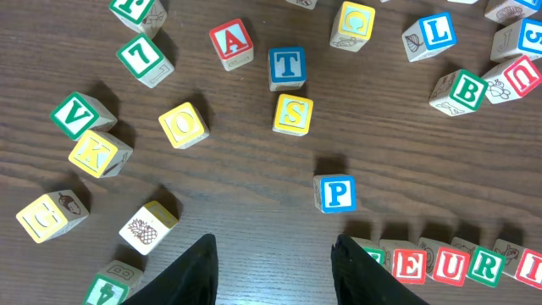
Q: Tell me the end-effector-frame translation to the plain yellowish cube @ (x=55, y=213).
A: left: 0.175 m, down: 0.069 m, forward: 0.105 m
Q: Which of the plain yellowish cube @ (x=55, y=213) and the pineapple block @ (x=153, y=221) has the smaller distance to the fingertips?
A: pineapple block
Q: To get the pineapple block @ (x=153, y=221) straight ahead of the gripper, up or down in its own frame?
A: down
